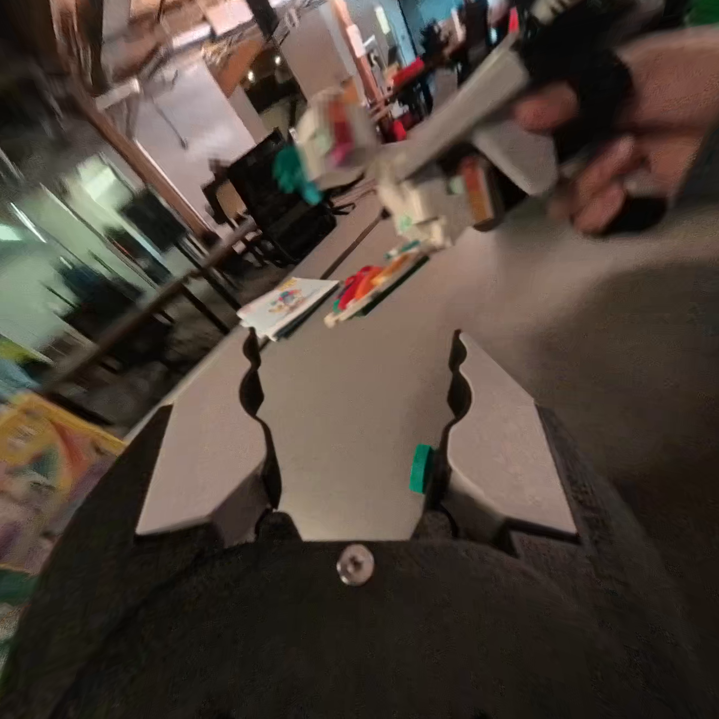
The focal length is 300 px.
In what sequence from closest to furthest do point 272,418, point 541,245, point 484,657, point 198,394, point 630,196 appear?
1. point 484,657
2. point 198,394
3. point 630,196
4. point 541,245
5. point 272,418

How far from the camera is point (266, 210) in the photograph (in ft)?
6.266

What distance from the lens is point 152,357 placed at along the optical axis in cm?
249.8

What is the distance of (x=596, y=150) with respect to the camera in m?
0.159

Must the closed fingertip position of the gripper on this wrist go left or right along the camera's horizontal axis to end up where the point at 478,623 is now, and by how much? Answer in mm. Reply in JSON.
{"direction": "right", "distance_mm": 17}

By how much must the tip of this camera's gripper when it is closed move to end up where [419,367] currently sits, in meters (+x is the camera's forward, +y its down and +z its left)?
(0.079, 0.021, -0.046)

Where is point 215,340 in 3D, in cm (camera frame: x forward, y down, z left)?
(312.2, -19.6, 149.4)

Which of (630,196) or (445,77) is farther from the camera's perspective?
(445,77)

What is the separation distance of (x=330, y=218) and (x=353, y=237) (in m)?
1.783

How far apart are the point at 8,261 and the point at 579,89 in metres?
6.767

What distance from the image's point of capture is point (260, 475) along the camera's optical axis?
69 millimetres

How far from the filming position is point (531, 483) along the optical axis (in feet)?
0.221

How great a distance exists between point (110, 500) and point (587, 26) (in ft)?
0.762

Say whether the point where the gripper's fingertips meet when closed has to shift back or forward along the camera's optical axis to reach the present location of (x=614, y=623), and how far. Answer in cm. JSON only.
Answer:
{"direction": "back", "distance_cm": 10.5}

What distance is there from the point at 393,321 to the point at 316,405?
0.109 meters

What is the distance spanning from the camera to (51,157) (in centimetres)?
400.1

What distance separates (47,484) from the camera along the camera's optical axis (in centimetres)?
24.3

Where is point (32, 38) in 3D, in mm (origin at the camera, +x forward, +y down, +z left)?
(2960, -3147, 3206)

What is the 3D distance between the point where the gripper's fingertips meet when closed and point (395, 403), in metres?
0.087

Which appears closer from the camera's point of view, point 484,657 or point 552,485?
point 484,657

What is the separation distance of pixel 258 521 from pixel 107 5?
4.816m

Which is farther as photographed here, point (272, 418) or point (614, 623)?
point (272, 418)

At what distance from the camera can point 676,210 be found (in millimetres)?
202

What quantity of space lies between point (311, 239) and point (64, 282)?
4987 millimetres

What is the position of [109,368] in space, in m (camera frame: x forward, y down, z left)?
(2.447, 0.074, 2.024)

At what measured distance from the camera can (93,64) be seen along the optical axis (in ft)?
11.174

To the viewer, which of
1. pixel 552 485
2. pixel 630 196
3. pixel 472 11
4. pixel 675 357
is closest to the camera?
pixel 552 485
